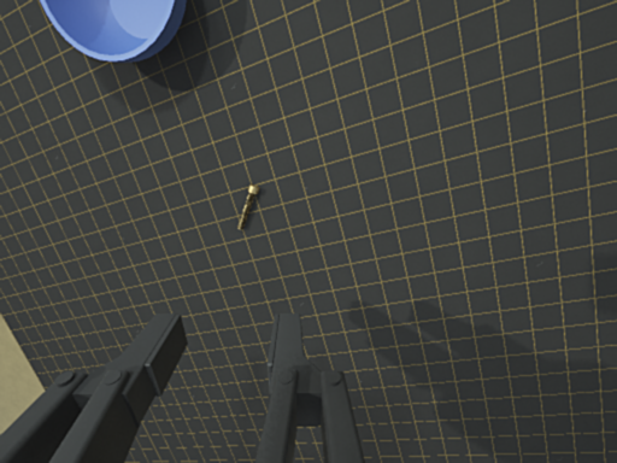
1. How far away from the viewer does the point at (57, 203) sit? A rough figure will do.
239 millimetres
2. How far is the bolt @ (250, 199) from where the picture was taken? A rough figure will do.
199 millimetres
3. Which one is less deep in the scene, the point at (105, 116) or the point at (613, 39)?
The point at (613, 39)
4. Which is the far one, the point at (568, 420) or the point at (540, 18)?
The point at (568, 420)
